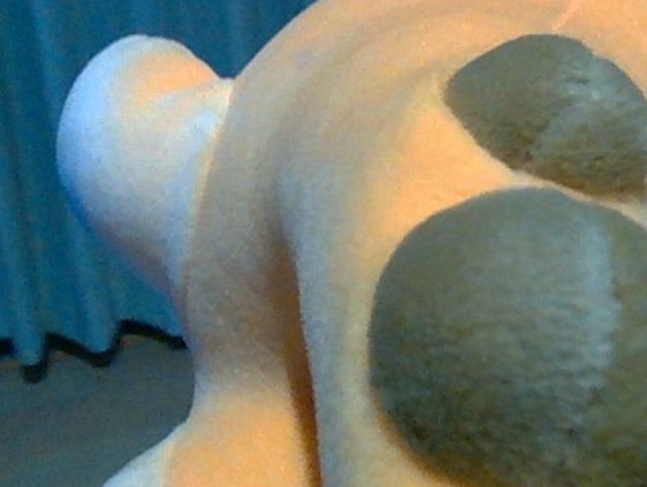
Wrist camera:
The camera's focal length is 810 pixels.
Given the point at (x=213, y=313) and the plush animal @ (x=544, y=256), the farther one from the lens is the point at (x=213, y=313).
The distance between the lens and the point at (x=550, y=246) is 6.4 cm.
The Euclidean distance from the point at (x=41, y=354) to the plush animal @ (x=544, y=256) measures 137.3 cm.
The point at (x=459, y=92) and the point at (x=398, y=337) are 2.7 cm apart.
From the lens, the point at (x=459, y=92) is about 7.8 cm away.
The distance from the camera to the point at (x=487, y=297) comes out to 6.2 cm.
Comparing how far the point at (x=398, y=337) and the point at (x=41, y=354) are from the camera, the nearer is the point at (x=398, y=337).
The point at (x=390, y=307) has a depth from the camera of 6.7 cm.
